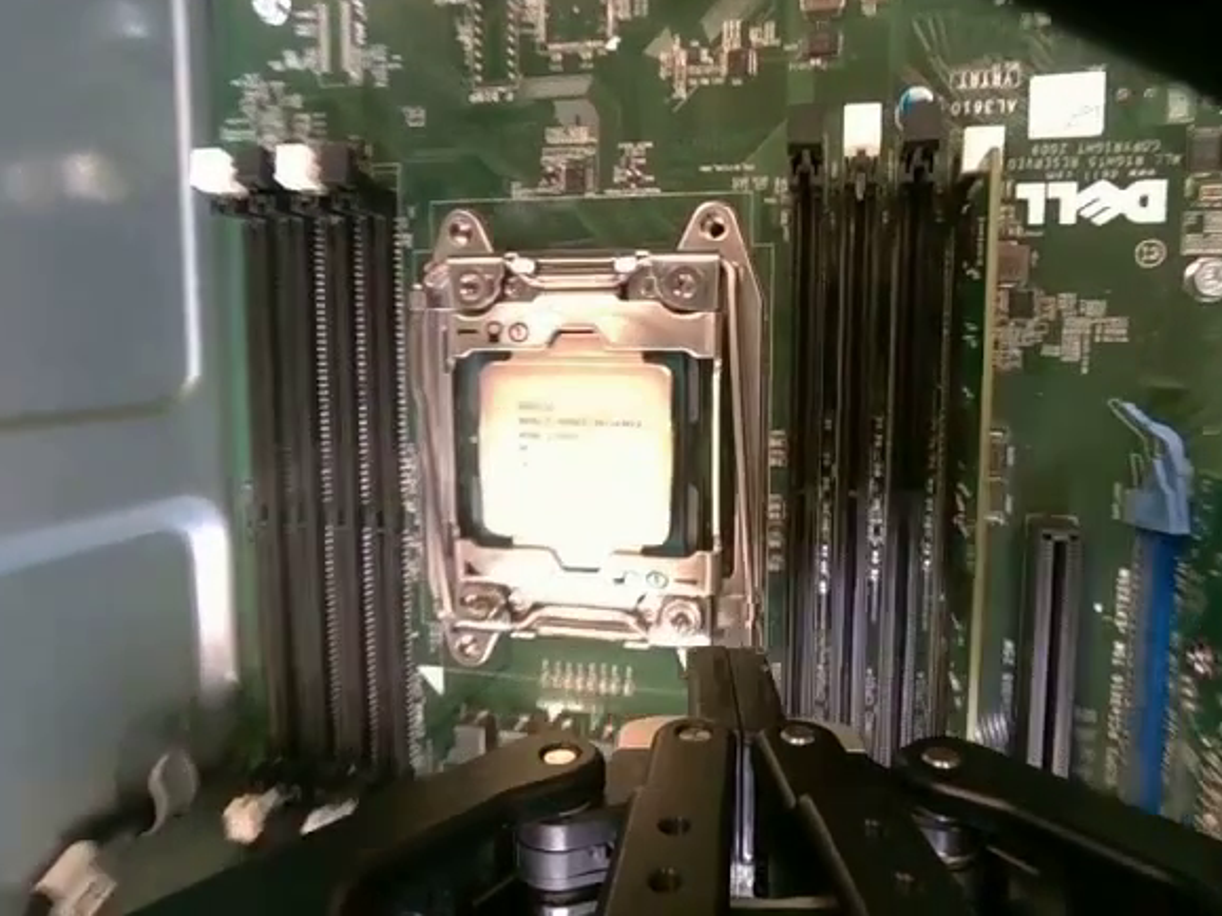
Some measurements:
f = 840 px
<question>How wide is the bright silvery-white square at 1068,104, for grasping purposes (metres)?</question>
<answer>about 0.014 m</answer>
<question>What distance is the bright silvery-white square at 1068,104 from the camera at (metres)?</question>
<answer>about 0.155 m</answer>
